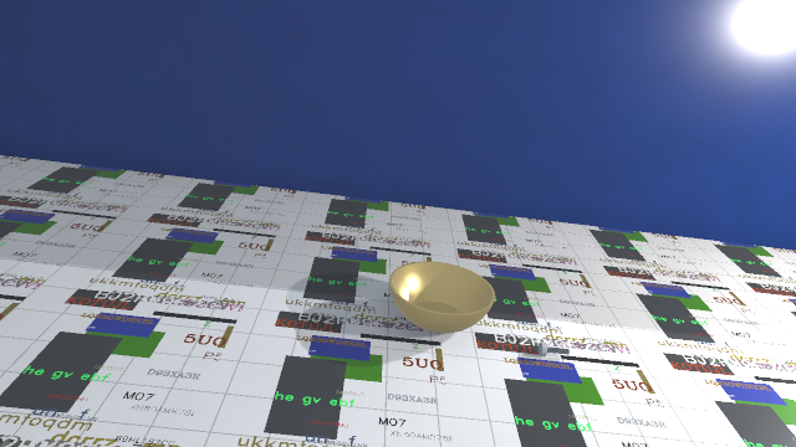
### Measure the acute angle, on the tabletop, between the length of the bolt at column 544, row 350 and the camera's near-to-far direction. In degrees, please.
86°.

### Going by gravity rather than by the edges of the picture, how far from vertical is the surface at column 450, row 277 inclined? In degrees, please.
23°.

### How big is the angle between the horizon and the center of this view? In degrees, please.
23°.

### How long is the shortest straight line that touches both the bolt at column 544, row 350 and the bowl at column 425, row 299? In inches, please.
2.4 in.

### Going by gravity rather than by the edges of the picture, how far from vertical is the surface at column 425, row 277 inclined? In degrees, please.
27°.

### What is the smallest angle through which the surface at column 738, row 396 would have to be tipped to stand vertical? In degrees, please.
90°.

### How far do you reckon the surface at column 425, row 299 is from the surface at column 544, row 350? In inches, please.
5.8 in.

